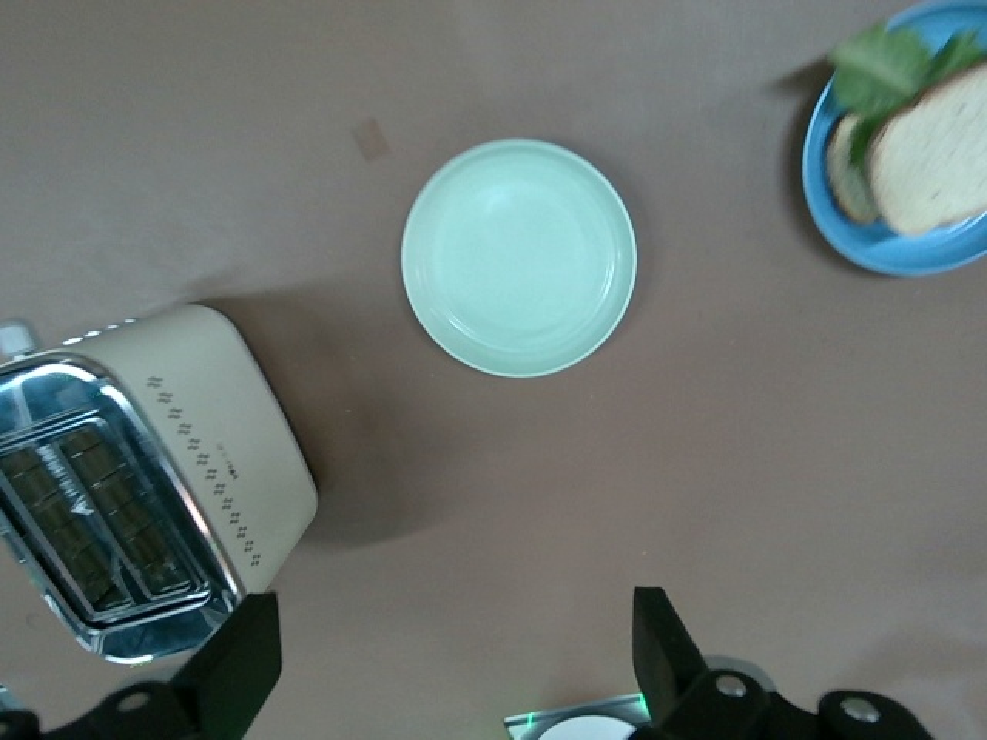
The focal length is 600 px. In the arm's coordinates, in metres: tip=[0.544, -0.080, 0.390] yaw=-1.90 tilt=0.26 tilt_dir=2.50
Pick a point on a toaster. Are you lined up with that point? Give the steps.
Toaster: at (159, 489)
Where the gripper would land: (522, 300)
Error right in the image ≈ -0.248 m
Error up in the image ≈ -0.095 m
Image right, in the arm's axes = (cos(yaw), sin(yaw)) = (cos(-1.90), sin(-1.90)) = (-0.323, -0.946)
Image up, in the arm's axes = (-sin(yaw), cos(yaw)) = (0.946, -0.323)
Move = error right × image right + error up × image up = -0.248 × (-0.323, -0.946) + (-0.095) × (0.946, -0.323) = (-0.010, 0.265) m
Goal = tip + move = (0.544, -0.080) + (-0.010, 0.265) = (0.534, 0.185) m
Distance to move = √((-0.010)² + 0.265²) = 0.265 m
Lined up (within 0.02 m)? 0.265 ≥ 0.02, so no
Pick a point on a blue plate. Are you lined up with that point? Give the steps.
Blue plate: at (518, 255)
Where the gripper would land: (522, 300)
Error right in the image ≈ -0.002 m
Error up in the image ≈ 0.040 m
Image right, in the arm's axes = (cos(yaw), sin(yaw)) = (cos(-1.90), sin(-1.90)) = (-0.323, -0.946)
Image up, in the arm's axes = (-sin(yaw), cos(yaw)) = (0.946, -0.323)
Move = error right × image right + error up × image up = -0.002 × (-0.323, -0.946) + 0.040 × (0.946, -0.323) = (0.038, -0.011) m
Goal = tip + move = (0.544, -0.080) + (0.038, -0.011) = (0.582, -0.091) m
Distance to move = √(0.038² + (-0.011)²) = 0.040 m
Lined up (within 0.02 m)? 0.040 ≥ 0.02, so no
